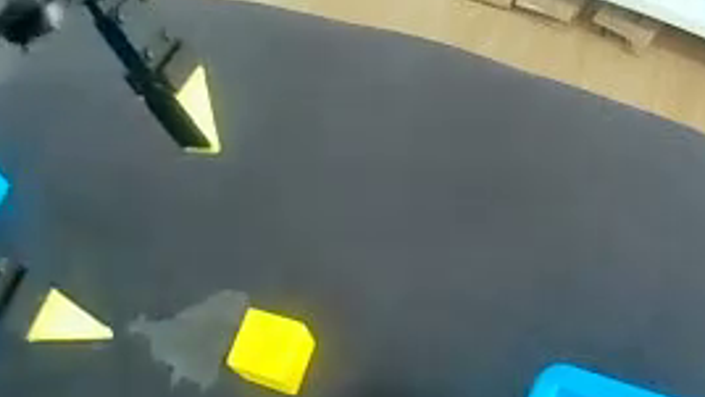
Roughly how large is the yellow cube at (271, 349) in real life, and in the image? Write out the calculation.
Real size ≈ 3.7 cm
Edge pixels: (234, 337), (306, 362)
Size in the image = √((306 − 234)² + (362 − 337)²) = 76 px
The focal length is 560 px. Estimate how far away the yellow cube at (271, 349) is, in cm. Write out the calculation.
Distance from the camera = focal length × real size ÷ size in the image = 560 × 3.7 ÷ 76 = 27.3 cm
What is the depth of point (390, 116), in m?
0.347
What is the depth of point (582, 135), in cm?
33.2
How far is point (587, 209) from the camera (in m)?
0.309
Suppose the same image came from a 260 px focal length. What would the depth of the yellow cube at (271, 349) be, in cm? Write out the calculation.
Distance from the camera = focal length × real size ÷ size in the image = 260 × 3.7 ÷ 76 = 12.7 cm
